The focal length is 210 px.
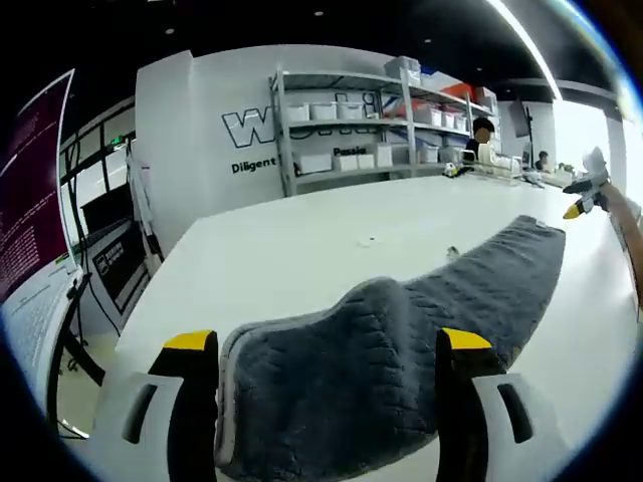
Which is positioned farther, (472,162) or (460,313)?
(472,162)

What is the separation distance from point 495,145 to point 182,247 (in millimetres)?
5424

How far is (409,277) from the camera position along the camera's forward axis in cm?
28.4

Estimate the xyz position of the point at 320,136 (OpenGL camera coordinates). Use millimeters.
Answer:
(-64, 1334, -2492)

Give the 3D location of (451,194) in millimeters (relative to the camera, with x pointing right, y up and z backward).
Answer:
(490, 181, -715)

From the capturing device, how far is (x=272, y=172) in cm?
242.0

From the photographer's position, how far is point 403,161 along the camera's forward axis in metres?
2.653

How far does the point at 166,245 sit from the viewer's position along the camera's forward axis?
80.80 inches

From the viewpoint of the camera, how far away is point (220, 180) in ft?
7.201

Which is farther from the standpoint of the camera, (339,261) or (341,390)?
(339,261)

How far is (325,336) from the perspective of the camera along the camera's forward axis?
18.6 cm

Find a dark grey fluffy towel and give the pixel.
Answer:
[402,331]

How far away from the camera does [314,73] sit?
1.684 m

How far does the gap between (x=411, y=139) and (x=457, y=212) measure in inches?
85.44

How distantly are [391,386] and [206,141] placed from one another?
8.669ft

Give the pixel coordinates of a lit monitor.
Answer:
[31, 202]

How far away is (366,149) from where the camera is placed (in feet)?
8.922

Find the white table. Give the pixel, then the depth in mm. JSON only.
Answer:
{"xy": [301, 241], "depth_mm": 448}

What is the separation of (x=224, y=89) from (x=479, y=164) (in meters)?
2.658
